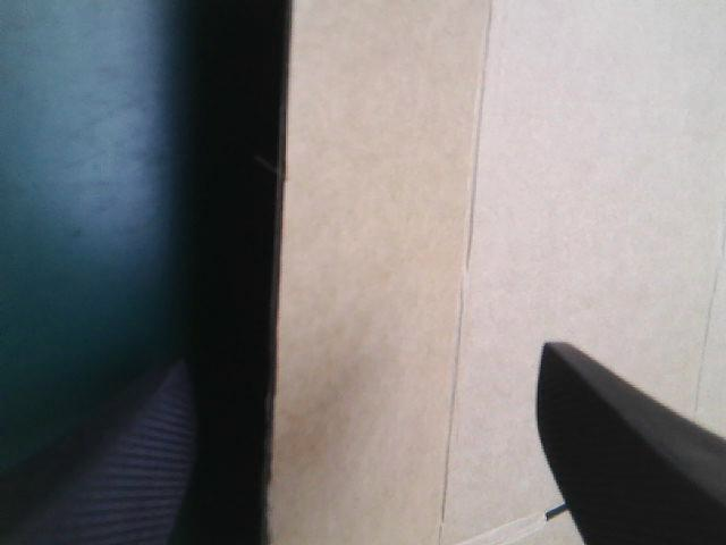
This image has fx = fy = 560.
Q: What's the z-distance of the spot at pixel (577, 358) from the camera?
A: It's 10.8 cm away.
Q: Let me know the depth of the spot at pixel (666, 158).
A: Roughly 24.9 cm from the viewpoint.
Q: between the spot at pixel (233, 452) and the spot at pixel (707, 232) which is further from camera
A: The spot at pixel (707, 232) is further away.
